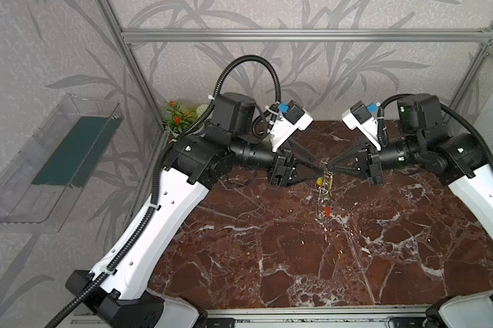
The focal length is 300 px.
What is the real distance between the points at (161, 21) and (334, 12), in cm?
54.5
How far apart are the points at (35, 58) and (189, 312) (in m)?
0.655
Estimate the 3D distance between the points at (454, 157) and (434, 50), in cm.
71.6
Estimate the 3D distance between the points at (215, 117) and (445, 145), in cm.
37.5
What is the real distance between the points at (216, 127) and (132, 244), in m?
0.208
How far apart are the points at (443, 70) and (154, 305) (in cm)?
112.9
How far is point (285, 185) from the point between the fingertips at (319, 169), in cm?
8.4
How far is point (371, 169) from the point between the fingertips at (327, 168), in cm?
9.3
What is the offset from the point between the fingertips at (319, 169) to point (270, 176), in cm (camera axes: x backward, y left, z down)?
6.1, 9.1, 0.8
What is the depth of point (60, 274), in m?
0.739
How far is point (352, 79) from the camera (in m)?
1.124
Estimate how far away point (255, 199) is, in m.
1.005
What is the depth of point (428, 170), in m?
0.498
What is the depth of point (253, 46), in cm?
101.2
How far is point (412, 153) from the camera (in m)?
0.542
